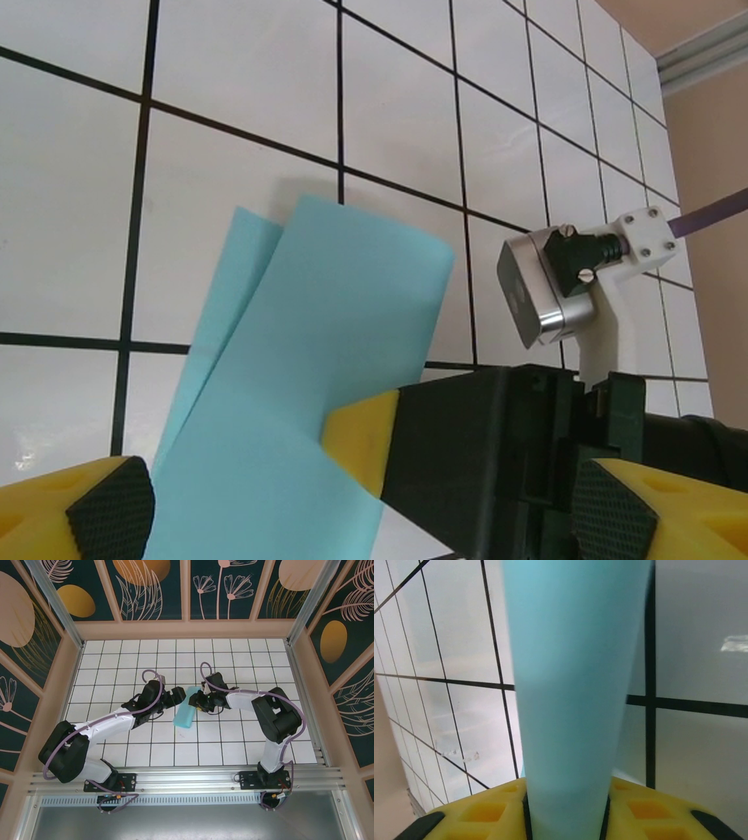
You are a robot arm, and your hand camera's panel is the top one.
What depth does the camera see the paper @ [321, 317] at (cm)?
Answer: 23.7 centimeters
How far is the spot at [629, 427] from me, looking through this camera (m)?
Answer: 0.151 meters
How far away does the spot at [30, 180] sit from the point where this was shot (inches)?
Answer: 6.9 inches
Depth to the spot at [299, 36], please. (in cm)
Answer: 27.2 centimeters
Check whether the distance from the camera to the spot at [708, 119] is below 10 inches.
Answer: No
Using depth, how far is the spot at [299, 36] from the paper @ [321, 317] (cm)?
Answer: 15.1 centimeters
